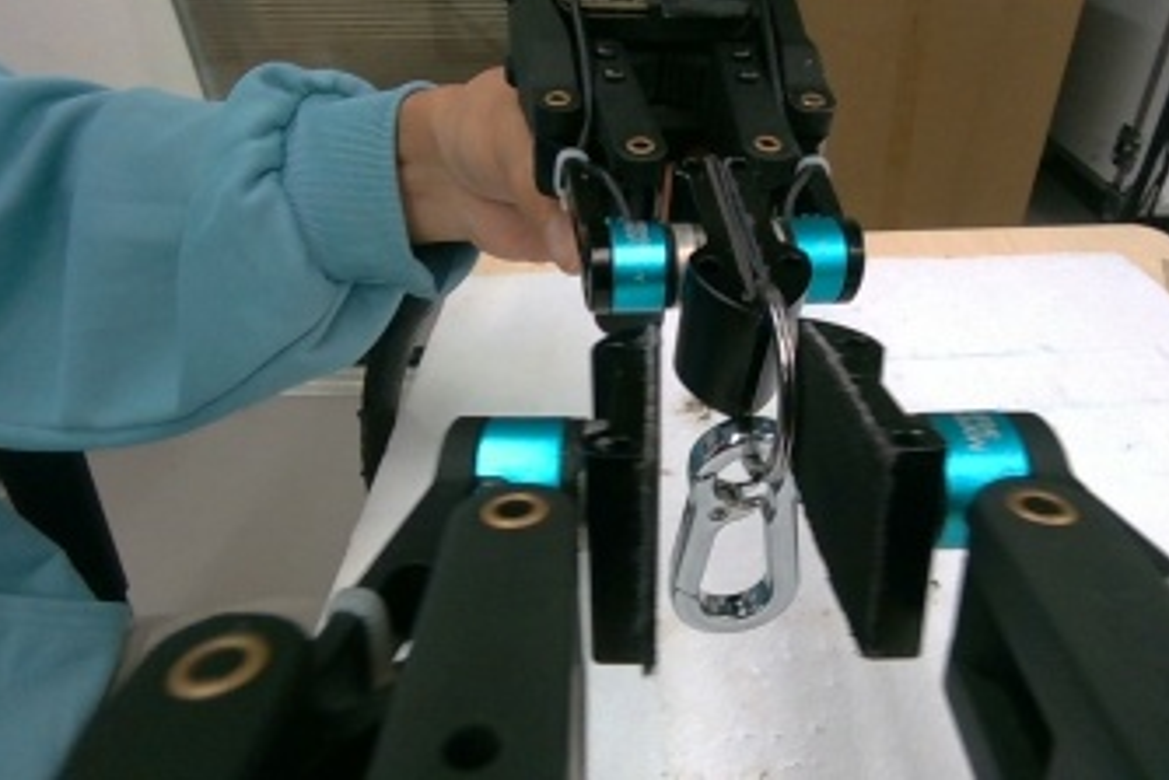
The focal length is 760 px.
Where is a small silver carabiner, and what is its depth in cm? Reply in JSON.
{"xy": [761, 491], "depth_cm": 11.8}
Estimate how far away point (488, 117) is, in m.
0.214
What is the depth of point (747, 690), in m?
0.288
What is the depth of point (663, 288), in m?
0.132
